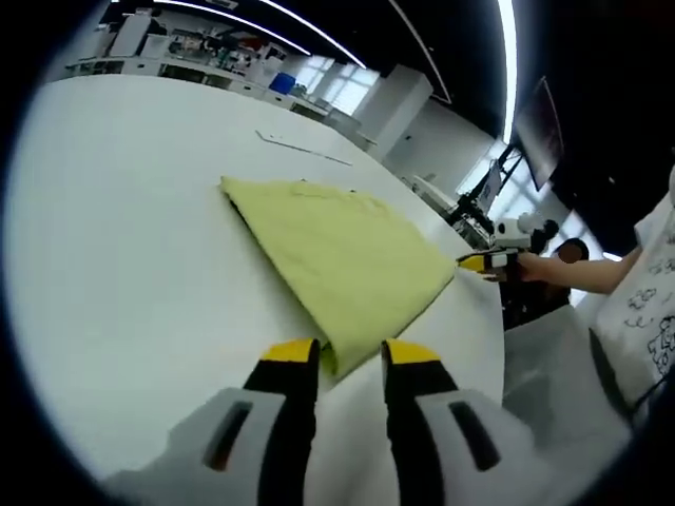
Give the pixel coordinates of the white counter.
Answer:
(116, 233)

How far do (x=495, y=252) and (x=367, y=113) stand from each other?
486.6cm

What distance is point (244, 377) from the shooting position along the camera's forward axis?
0.090 metres

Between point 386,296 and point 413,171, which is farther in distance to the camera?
point 413,171

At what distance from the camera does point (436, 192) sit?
2278 mm

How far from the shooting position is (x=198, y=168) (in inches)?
7.60

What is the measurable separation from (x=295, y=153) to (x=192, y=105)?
0.937 feet

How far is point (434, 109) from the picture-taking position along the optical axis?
450.3cm

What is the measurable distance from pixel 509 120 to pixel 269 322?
4359 millimetres

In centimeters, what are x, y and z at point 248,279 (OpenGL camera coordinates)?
(-6.6, -2.1, -13.8)

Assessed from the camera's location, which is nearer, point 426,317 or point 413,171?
point 426,317

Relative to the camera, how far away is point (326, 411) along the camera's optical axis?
9.8 cm

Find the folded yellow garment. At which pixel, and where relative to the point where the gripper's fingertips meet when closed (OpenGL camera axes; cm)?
(338,259), offset (-0.6, 4.0, -7.9)

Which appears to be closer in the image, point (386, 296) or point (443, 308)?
point (386, 296)

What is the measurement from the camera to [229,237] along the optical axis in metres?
0.155

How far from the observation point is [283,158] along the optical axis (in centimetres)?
35.0

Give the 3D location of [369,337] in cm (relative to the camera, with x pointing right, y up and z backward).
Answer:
(1.6, -6.5, -15.1)

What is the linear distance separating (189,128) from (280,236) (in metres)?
0.273

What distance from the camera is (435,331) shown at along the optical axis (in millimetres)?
217
